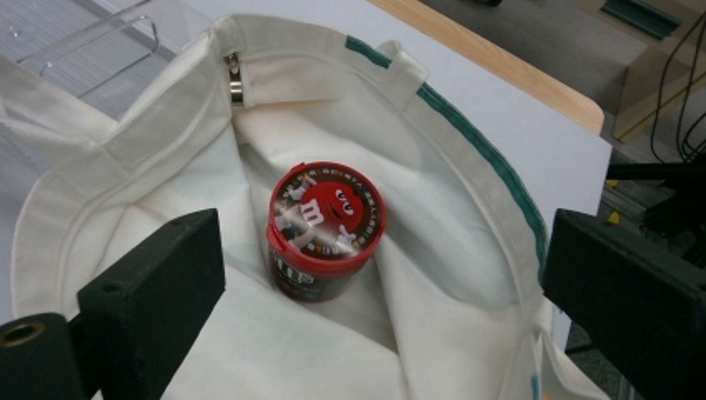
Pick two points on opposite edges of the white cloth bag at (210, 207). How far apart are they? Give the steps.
Real span ≈ 26.5 cm
Edges: (22, 207), (533, 207)
Apparent span = 533 - 22 = 511 px
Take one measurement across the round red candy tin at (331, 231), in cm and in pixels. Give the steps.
Real span ≈ 6.1 cm
Edges: (267, 231), (382, 231)
Apparent span = 382 - 267 = 115 px
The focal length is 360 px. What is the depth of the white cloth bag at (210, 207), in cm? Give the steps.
Distance = focal length * real span / apparent span = 360 * 26.5 / 511 = 18.7 cm
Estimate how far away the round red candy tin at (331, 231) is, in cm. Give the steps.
Distance = focal length * real span / apparent span = 360 * 6.1 / 115 = 19.1 cm
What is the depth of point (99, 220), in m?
0.206
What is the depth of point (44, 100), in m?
0.203
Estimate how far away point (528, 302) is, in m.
0.205
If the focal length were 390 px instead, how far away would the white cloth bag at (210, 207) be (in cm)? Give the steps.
Distance = focal length * real span / apparent span = 390 * 26.5 / 511 = 20.2 cm
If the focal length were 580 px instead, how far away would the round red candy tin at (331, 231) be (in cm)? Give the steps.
Distance = focal length * real span / apparent span = 580 * 6.1 / 115 = 30.8 cm
